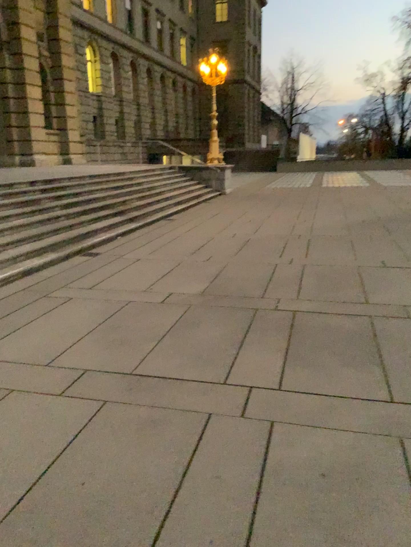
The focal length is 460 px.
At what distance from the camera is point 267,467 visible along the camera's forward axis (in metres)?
2.43

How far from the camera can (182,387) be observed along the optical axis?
331cm

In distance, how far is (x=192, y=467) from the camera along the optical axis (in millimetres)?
2445

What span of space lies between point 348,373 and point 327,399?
1.45 feet

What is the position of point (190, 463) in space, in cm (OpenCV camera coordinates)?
(-8, 107, 248)

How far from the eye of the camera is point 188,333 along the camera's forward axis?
4.30m

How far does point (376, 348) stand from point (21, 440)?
2793 mm

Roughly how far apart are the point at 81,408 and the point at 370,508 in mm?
1848

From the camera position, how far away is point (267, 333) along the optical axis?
13.9 feet

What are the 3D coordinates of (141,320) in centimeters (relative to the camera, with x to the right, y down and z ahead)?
(-65, 54, 466)

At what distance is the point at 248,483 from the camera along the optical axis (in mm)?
2314

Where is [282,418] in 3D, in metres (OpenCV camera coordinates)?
(0.49, 0.96, 2.88)

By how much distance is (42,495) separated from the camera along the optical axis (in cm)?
227

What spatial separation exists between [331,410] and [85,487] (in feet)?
5.15

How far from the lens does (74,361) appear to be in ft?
12.3

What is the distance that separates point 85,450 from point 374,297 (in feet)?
11.7

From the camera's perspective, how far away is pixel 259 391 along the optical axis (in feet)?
10.6
